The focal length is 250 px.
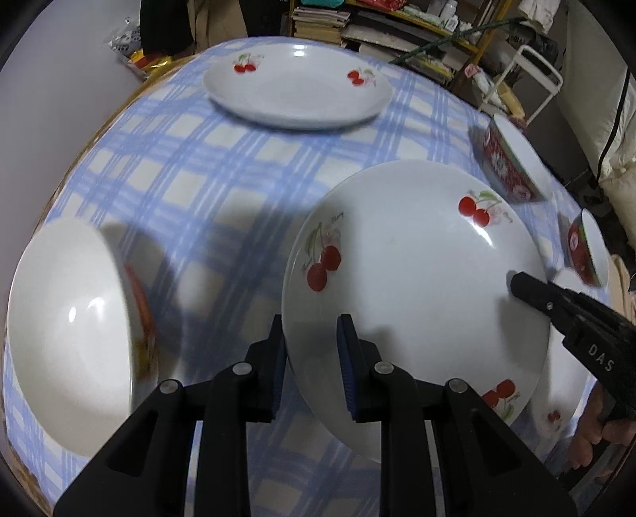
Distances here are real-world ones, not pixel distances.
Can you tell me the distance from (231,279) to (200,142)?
11.9 centimetres

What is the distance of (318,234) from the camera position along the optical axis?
12.6 centimetres

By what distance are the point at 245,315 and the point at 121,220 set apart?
0.410 ft

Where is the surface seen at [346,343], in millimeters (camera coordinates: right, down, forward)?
(13, 33, 92)

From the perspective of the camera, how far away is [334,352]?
0.397ft

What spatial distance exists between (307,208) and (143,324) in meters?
0.12

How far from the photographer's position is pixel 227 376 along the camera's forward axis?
0.07 meters

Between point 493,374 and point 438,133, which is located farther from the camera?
point 438,133

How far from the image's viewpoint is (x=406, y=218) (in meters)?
0.15

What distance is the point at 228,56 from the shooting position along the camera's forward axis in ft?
0.63

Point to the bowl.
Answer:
(67, 329)

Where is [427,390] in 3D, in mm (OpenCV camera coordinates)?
(39, 45, 69)

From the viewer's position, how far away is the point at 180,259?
0.14m

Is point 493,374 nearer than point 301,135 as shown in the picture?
Yes

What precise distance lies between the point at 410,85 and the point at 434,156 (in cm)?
14.1

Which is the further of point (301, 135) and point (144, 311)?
point (301, 135)

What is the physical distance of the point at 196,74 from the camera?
216 millimetres

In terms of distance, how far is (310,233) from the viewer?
0.398 ft
